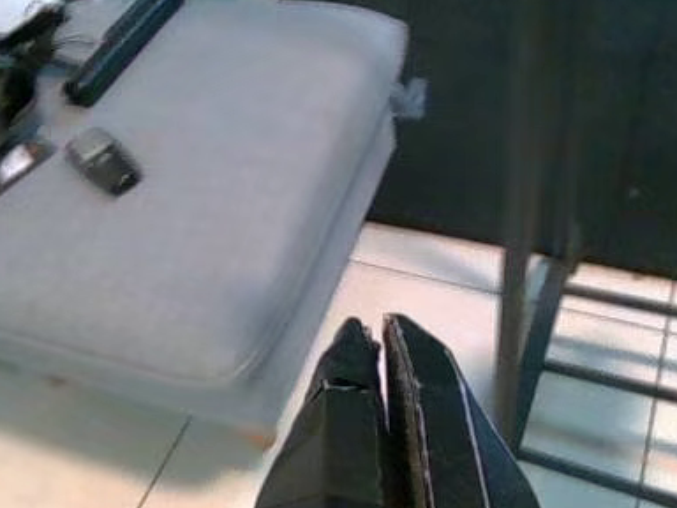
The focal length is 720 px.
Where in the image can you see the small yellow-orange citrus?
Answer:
No small yellow-orange citrus in this image.
